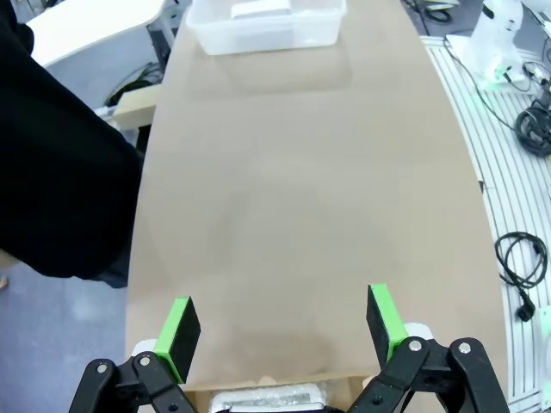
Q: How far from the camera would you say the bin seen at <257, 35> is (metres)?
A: 0.568 m
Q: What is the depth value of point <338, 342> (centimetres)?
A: 40.1 cm
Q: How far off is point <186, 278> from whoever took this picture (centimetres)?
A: 45.6 cm
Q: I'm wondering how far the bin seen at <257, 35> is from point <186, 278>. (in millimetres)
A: 482 mm
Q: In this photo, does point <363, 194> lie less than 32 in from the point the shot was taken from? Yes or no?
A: Yes
